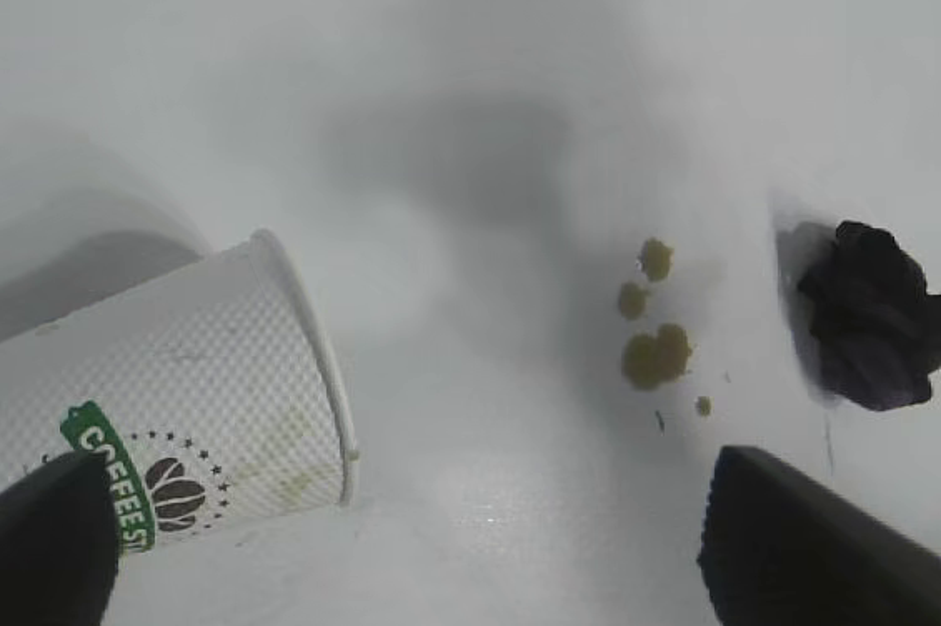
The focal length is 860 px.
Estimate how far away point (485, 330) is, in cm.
32.6
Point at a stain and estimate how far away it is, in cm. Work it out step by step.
Pixel: (653, 358)
Edges: (647, 334), (665, 382)
Size in the image = √((665 - 647)² + (382 - 334)²) = 51 px
True size ≈ 2.1 cm
Depth = focal length × true size / size in the image = 860 × 2.1 / 51 = 35.4 cm
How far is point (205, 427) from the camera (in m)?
0.216
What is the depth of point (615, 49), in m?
0.331
